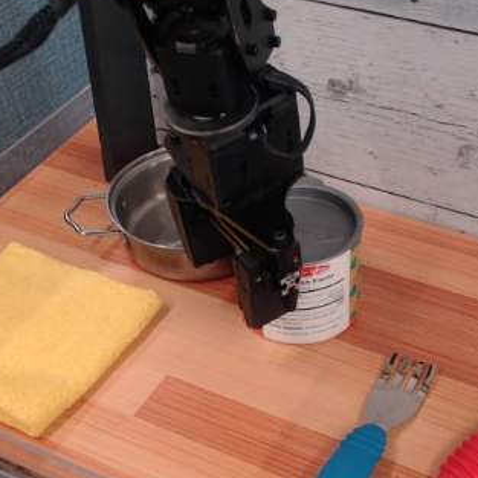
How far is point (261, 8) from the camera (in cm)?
37.2
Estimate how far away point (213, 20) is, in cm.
36.8
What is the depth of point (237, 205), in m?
0.415
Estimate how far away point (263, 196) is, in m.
0.417
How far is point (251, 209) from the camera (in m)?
0.412
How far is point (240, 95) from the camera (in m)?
0.386
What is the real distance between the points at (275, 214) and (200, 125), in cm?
5.2
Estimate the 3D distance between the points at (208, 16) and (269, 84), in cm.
4.1
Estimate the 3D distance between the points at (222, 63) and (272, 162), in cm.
6.2
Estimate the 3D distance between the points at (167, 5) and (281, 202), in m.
0.102
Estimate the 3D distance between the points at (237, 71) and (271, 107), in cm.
2.4
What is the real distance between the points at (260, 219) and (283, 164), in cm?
3.1
